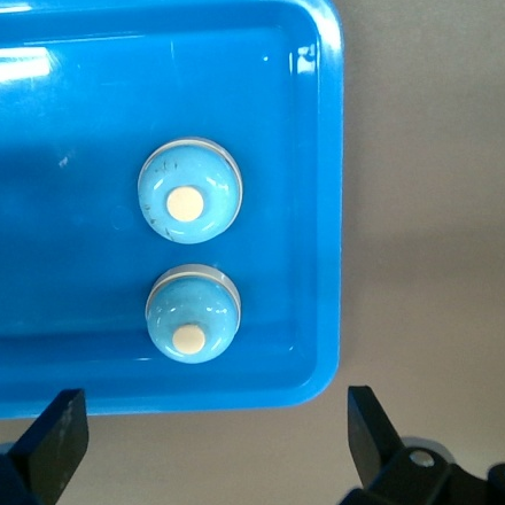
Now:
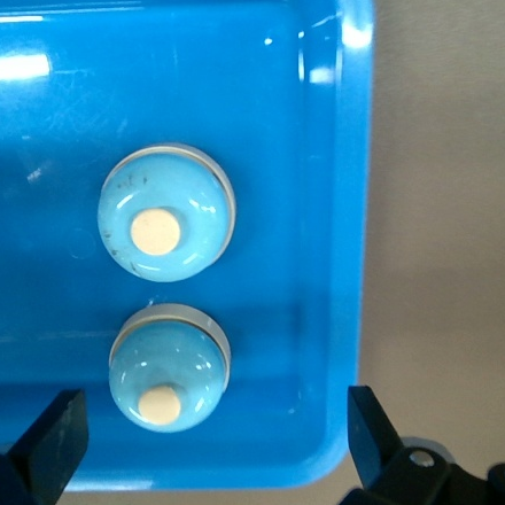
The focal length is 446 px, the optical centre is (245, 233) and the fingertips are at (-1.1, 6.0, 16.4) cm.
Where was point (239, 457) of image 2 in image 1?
[248, 383]
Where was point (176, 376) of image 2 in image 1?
[200, 316]
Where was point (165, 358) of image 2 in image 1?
[191, 304]
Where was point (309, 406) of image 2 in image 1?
[303, 343]
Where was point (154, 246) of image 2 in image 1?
[184, 214]
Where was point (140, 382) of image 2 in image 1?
[173, 323]
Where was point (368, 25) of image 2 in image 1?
[339, 45]
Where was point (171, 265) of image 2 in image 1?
[196, 230]
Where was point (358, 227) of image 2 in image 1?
[337, 198]
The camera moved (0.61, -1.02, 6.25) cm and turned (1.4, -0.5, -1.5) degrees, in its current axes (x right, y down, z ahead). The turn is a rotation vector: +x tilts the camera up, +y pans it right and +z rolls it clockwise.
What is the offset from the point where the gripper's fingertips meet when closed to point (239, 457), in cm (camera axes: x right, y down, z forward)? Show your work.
Same point in image 1: (248, 383)
Lens distortion: small
With the camera's turn undone = (248, 383) rotated by (-1.4, 0.5, 1.5) degrees = (248, 395)
Disparity in y = 395 - 457 = -62 px
Pixels from centre = 395 - 233 = 162 px
Depth = (focal length * move down - pixels from centre * move ahead) / disparity = (446 * (-1.02) - 162 * 6.25) / (-62) = (-454.92 - 1012.5) / (-62) = -1467.42 / (-62) = 23.7 cm
Right of the camera = (x - centre x) * depth / focal length = (239 - 245) * 23.7 / 446 = -0.3 cm
Down from the camera = (y - centre y) * depth / focal length = (457 - 233) * 23.7 / 446 = 11.9 cm
Offset = (right, down, depth) - fingertips = (-0.3, 11.9, 23.7) - (-1.1, 6.0, 16.4) = (0.8, 5.9, 7.3) cm
Is that point where the fingertips would close? no
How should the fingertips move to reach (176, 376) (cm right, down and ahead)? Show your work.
Same point in image 1: (200, 316)
Lens distortion: small
With the camera's turn undone = (200, 316) rotated by (-1.4, 0.5, 1.5) degrees = (201, 326)
Disparity in y = 326 - 376 = -50 px
Pixels from centre = 326 - 233 = 93 px
Depth = (focal length * move down - pixels from centre * move ahead) / disparity = (446 * (-1.02) - 93 * 6.25) / (-50) = (-454.92 - 581.25) / (-50) = -1036.17 / (-50) = 20.7 cm
Right of the camera = (x - centre x) * depth / focal length = (176 - 245) * 20.7 / 446 = -3.2 cm
Down from the camera = (y - centre y) * depth / focal length = (376 - 233) * 20.7 / 446 = 6.6 cm
Offset = (right, down, depth) - fingertips = (-3.2, 6.6, 20.7) - (-1.1, 6.0, 16.4) = (-2.1, 0.6, 4.3) cm
Is that point where the fingertips would close? no
